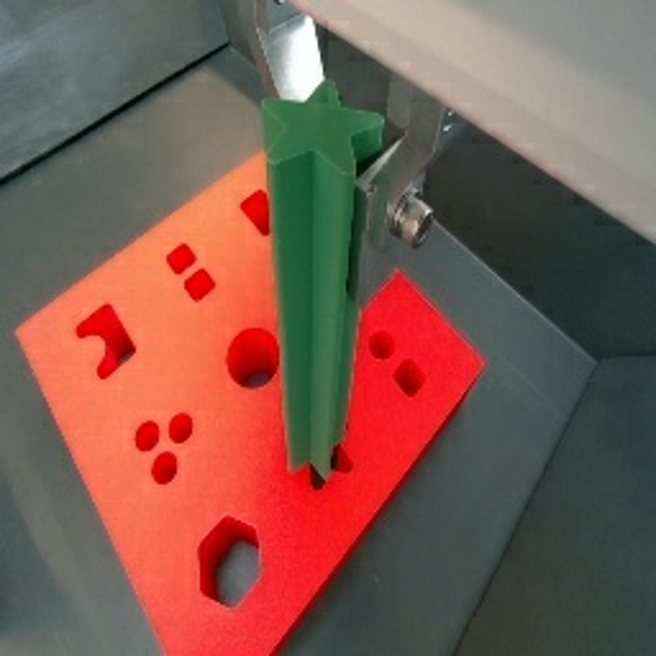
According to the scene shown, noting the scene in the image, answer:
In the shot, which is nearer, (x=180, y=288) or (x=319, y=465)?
(x=319, y=465)

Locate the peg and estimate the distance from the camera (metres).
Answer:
(308, 308), 0.153 metres

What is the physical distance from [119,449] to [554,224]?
0.344 metres

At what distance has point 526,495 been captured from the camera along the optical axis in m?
0.290

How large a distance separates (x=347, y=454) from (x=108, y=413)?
0.150 meters

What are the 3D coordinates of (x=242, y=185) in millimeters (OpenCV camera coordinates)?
(-66, -89, 334)

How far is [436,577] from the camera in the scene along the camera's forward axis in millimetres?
265

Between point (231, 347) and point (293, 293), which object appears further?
point (231, 347)

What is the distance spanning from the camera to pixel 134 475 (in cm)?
23.4

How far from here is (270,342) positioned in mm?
282

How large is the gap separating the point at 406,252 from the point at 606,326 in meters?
0.170

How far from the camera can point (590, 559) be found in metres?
0.234

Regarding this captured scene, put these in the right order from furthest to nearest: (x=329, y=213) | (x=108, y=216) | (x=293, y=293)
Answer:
(x=108, y=216)
(x=293, y=293)
(x=329, y=213)

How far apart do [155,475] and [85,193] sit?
0.264 meters

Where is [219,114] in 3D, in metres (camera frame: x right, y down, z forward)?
(-0.114, -0.181, 0.449)

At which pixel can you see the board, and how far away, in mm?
[116,398], 253 mm

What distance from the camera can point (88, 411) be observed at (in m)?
0.248

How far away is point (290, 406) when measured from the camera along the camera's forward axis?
0.604 feet

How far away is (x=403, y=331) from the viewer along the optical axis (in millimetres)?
283
